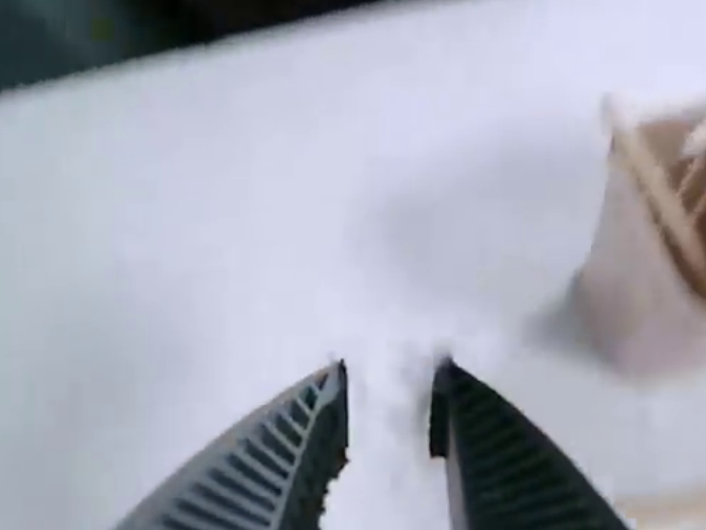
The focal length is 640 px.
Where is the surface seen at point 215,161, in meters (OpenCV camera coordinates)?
(-0.090, -0.068, 0.424)

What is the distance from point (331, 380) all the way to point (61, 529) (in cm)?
31.6

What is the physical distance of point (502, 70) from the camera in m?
0.40

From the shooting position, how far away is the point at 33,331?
415 millimetres

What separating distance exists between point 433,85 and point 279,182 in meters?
0.12

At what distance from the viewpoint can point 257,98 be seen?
43.4 centimetres

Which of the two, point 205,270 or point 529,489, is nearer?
point 529,489

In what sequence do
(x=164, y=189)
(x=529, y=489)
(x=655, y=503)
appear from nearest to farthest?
(x=529, y=489), (x=655, y=503), (x=164, y=189)

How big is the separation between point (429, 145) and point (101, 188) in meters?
0.22

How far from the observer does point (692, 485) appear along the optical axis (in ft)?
0.99

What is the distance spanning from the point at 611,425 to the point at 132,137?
351 millimetres

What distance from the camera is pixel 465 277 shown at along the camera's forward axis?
355 millimetres

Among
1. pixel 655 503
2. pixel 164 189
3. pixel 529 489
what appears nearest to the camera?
pixel 529 489

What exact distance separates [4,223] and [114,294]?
10.6cm

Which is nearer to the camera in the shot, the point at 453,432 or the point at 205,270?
the point at 453,432

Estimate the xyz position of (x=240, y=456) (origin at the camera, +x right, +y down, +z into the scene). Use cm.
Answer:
(-1.8, 3.1, 10.3)

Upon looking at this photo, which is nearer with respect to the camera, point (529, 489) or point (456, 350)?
point (529, 489)

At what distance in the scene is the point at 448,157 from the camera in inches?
15.22

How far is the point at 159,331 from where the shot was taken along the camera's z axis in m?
0.39

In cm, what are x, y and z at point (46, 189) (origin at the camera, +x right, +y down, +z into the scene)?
(-20.8, -5.1, 45.0)

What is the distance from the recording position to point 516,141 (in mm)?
381

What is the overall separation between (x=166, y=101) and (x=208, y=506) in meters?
0.40

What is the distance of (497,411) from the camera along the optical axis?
0.373 feet
